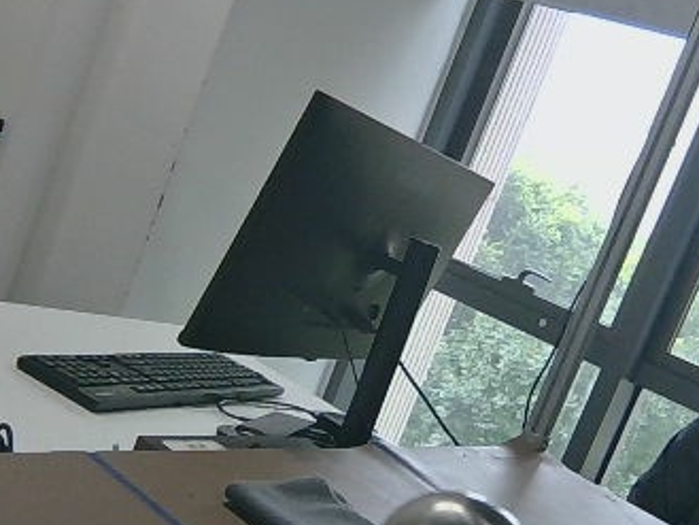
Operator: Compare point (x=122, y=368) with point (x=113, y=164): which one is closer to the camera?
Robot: point (x=122, y=368)
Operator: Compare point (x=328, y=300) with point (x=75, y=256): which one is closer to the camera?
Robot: point (x=328, y=300)
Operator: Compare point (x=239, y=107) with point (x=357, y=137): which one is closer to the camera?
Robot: point (x=357, y=137)
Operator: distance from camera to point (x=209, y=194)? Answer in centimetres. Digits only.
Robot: 256
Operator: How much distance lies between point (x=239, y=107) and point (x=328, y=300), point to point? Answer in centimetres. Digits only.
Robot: 135
